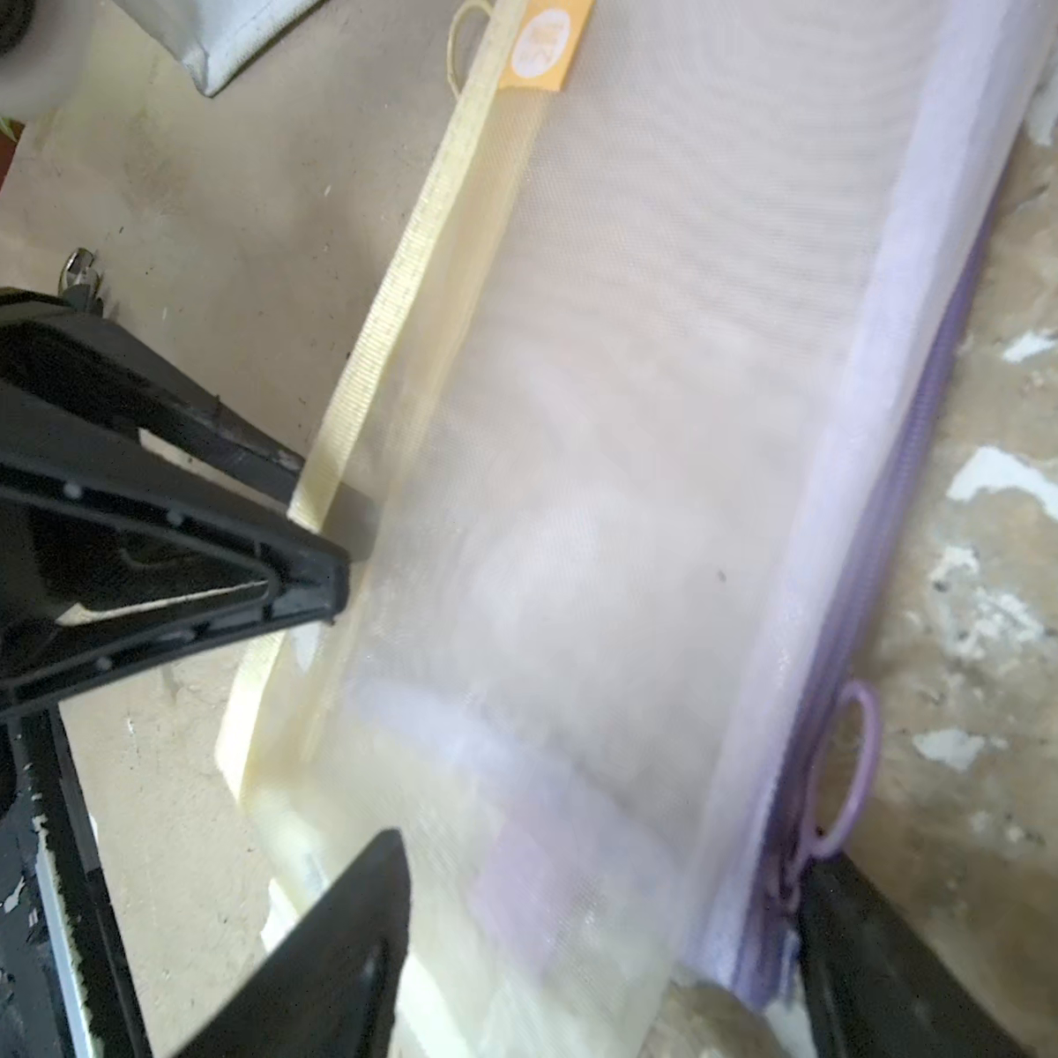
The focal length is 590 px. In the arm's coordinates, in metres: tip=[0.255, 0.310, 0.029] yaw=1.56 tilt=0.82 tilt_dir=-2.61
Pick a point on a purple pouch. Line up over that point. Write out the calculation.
Purple pouch: at (907, 366)
Where the gripper would land: (652, 835)
Gap right in the picture ≈ 0.050 m
Gap up in the picture ≈ 0.077 m
Picture right, in the arm's axes = (cos(yaw), sin(yaw)) = (cos(1.56), sin(1.56)) = (0.011, 1.000)
Picture up, in the arm's axes = (-sin(yaw), cos(yaw)) = (-1.000, 0.011)
Move = gap right × picture right + gap up × picture up = 0.050 × (0.011, 1.000) + 0.077 × (-1.000, 0.011) = (-0.076, 0.051) m
Goal = tip + move = (0.255, 0.310) + (-0.076, 0.051) = (0.179, 0.361) m
Distance to move = √((-0.076)² + 0.051²) = 0.092 m
Lined up before moving (within 0.02 m)? 0.092 ≥ 0.02, so no
